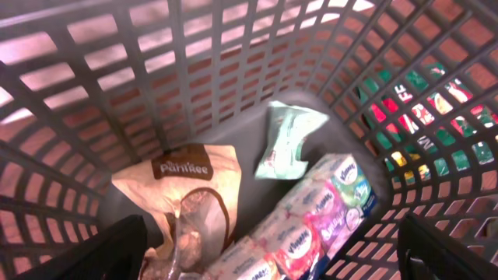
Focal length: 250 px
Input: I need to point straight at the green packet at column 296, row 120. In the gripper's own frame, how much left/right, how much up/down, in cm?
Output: It's 6.5 centimetres right and 6.0 centimetres down in the gripper's frame.
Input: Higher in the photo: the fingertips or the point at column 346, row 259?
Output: The fingertips are higher in the photo.
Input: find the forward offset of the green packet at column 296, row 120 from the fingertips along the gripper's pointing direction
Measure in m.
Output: About 0.261 metres.
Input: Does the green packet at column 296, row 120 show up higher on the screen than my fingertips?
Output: Yes.
